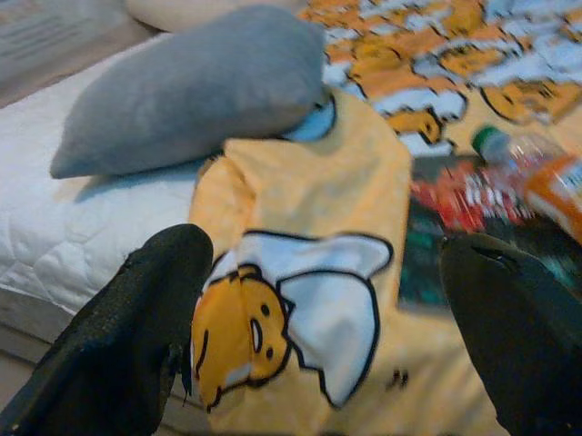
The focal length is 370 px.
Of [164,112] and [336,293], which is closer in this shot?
[336,293]

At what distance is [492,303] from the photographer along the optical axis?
3.07 inches

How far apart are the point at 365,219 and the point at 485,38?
22.10 inches

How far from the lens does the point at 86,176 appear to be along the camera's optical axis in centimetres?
60.7

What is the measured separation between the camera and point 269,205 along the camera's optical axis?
0.355 m

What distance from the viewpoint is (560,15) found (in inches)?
28.06

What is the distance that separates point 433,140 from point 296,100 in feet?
0.575

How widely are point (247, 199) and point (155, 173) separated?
23.7cm

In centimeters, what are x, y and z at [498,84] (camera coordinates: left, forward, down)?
(-29.3, 53.0, -19.4)

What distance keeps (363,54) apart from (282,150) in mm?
397

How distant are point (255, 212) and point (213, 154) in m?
0.205

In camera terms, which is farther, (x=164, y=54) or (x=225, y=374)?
(x=164, y=54)

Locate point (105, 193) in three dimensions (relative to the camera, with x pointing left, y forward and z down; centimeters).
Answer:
(28.4, 55.8, -4.0)

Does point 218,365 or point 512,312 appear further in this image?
point 218,365

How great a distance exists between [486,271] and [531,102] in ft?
1.642

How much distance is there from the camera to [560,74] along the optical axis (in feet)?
1.711

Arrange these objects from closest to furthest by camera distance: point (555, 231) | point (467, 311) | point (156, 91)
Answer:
point (467, 311) < point (555, 231) < point (156, 91)

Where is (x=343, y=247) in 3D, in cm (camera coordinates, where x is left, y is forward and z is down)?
(-4.5, 34.1, 2.6)

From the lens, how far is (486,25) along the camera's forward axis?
758 mm

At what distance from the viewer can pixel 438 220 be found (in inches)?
13.67

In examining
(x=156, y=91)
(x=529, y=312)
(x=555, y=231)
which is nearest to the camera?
(x=529, y=312)

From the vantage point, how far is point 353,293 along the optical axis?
315 millimetres

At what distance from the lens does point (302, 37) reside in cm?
48.7
